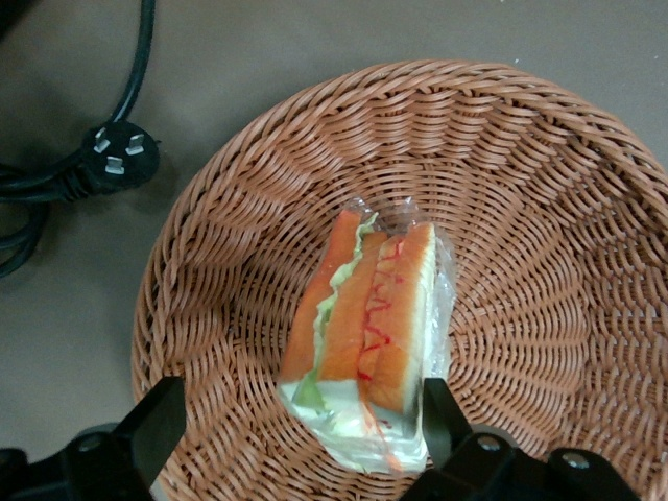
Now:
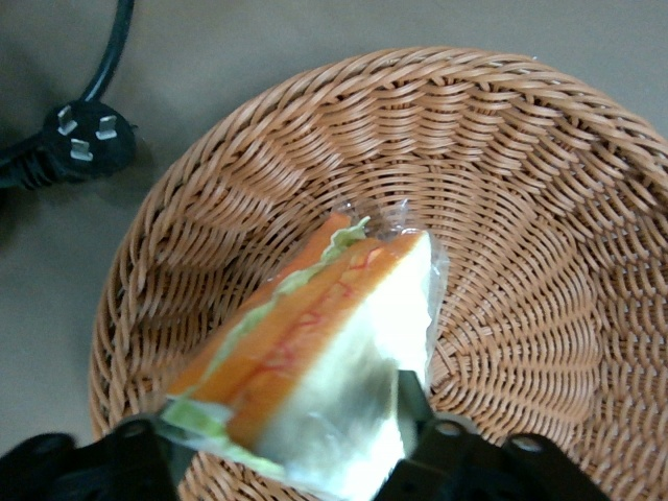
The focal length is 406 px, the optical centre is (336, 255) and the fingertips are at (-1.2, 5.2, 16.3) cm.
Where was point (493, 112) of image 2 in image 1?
[477, 114]
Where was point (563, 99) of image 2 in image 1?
[537, 101]
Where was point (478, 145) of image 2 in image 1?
[466, 144]
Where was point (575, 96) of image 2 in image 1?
[549, 97]
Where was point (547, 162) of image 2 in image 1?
[529, 156]
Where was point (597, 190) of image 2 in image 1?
[576, 180]
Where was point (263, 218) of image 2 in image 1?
[275, 218]
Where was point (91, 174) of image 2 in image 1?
[122, 186]
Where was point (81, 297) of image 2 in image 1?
[116, 295]
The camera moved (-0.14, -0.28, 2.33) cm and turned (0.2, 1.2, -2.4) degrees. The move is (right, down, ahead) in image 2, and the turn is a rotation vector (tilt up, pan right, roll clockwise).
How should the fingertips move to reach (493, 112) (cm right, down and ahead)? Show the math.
Match in image 1: (477, 114)
Lens distortion: small
With the camera's turn undone = (477, 114) rotated by (-0.2, -1.2, 2.4) degrees = (473, 122)
Parallax in x = 473 - 493 = -20 px
Pixels from centre = 473 - 336 = 137 px
Depth = (focal length * move right - pixels from centre * move ahead) / parallax = (406 * (-0.14) - 137 * 2.33) / (-20) = (-56.84 - 319.21) / (-20) = -376.05 / (-20) = 18.8 cm
Right of the camera = (x - centre x) * depth / focal length = (493 - 336) * 18.8 / 406 = 7.3 cm
Down from the camera = (y - centre y) * depth / focal length = (112 - 255) * 18.8 / 406 = -6.6 cm
From the fingertips = (right, down, depth) - fingertips = (7.3, -6.6, 18.8) - (-1.2, 5.2, 16.3) = (8.5, -11.8, 2.5) cm
Between the fingers? no
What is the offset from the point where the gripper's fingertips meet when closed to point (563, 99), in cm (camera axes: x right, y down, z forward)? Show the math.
Match in image 1: (537, 101)
Lens distortion: small
With the camera's turn undone = (537, 101) rotated by (-0.2, -1.2, 2.4) degrees = (532, 112)
Parallax in x = 532 - 563 = -31 px
Pixels from centre = 532 - 336 = 196 px
Depth = (focal length * move right - pixels from centre * move ahead) / parallax = (406 * (-0.14) - 196 * 2.33) / (-31) = (-56.84 - 456.68) / (-31) = -513.52 / (-31) = 16.6 cm
Right of the camera = (x - centre x) * depth / focal length = (563 - 336) * 16.6 / 406 = 9.3 cm
Down from the camera = (y - centre y) * depth / focal length = (99 - 255) * 16.6 / 406 = -6.4 cm
From the fingertips = (right, down, depth) - fingertips = (9.3, -6.4, 16.6) - (-1.2, 5.2, 16.3) = (10.5, -11.6, 0.3) cm
Between the fingers? no
